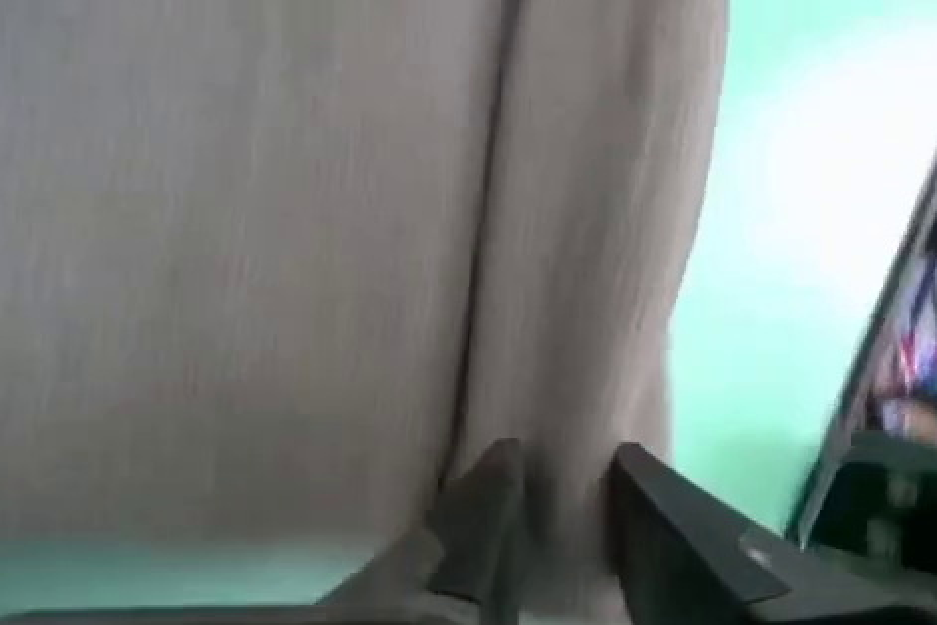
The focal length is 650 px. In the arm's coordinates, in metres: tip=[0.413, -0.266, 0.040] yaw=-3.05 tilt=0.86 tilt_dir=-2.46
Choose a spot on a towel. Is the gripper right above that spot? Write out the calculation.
Towel: pixel (552, 508)
Going straight down, the gripper lands at: (455, 469)
Error right in the image ≈ -0.009 m (measured in the arm's xy plane; from this camera angle, the point appears right of the landing spot)
Error up in the image ≈ -0.004 m
Image right, in the arm's axes = (cos(yaw), sin(yaw)) = (cos(-3.05), sin(-3.05)) = (-0.996, -0.091)
Image up, in the arm's axes = (-sin(yaw), cos(yaw)) = (0.091, -0.996)
Move = error right · image right + error up · image up = -0.009 · (-0.996, -0.091) + (-0.004) · (0.091, -0.996) = (0.009, 0.005) m
New position = tip + move = (0.413, -0.266) + (0.009, 0.005) = (0.422, -0.261) m
Length of the move = √(0.009² + 0.005²) = 0.010 m
Lined up (within 0.02 m)? 0.010 < 0.02, so yes
